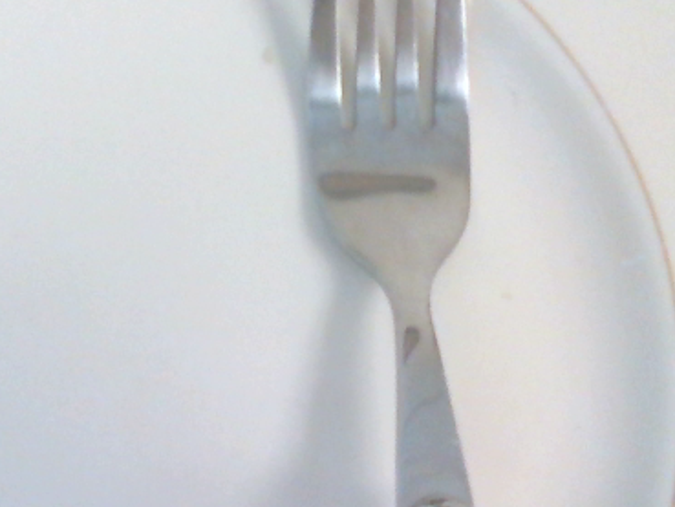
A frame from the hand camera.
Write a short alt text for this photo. A silver fork lies on a white plate with a thin brownish rim, seen from close above.
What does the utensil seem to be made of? Shiny metal, likely stainless steel
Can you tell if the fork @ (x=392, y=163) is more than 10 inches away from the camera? No
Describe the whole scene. A silver fork rests on a pale plate, with its tines pointing toward the top of the image and running out of view. The plate has a thin orange-brown line along its edge on the right. The picture is bright and a little blurry, and the fork casts a soft shadow to its left.
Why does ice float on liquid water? Ice is less dense than liquid water because water expands as it freezes.
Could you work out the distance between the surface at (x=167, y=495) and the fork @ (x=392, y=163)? 2.6 inches
